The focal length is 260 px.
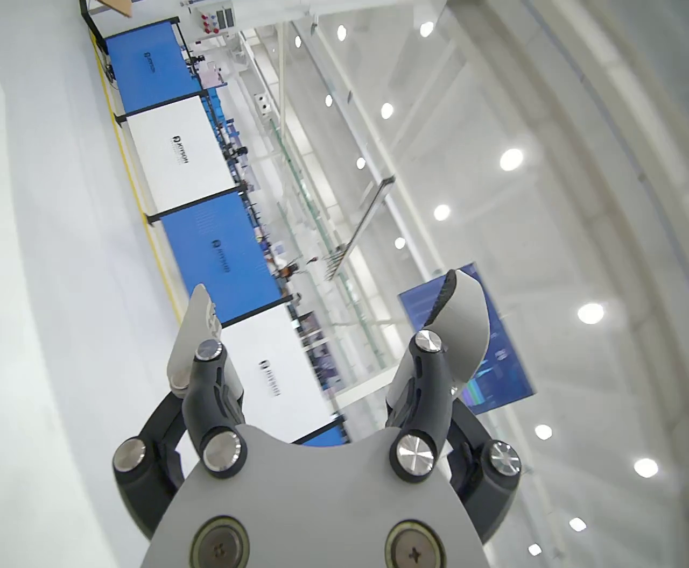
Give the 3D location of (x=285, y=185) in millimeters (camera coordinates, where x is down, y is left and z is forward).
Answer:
(-2126, 1124, 5857)

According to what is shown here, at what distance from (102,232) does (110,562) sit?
1916 mm

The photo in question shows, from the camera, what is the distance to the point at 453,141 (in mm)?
4472

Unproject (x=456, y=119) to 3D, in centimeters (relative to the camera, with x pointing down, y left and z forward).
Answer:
(-276.2, -206.3, 432.0)

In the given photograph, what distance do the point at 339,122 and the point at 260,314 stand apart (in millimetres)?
4697

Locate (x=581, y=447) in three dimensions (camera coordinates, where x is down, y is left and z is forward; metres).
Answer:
(2.746, -4.106, 4.079)

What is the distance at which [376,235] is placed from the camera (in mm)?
5998

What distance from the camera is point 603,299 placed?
11.520 ft

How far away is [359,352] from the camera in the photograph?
543.6 centimetres

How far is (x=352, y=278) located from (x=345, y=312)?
0.783 m

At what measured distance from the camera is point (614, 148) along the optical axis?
2.945 m

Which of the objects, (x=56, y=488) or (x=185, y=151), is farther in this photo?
(x=185, y=151)

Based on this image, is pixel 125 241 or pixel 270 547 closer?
pixel 270 547

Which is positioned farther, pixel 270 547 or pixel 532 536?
pixel 532 536

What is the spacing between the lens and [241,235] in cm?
279.1

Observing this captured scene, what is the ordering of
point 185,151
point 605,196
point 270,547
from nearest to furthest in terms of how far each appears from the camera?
point 270,547 < point 185,151 < point 605,196

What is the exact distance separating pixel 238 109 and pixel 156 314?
5418 millimetres

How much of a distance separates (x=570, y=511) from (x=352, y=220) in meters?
6.979

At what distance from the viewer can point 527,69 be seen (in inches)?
137.74

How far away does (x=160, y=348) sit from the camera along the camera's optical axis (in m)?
2.084

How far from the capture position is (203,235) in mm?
2718

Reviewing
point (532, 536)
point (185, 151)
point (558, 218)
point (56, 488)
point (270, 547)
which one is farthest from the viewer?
point (532, 536)

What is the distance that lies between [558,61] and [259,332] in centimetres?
510.5
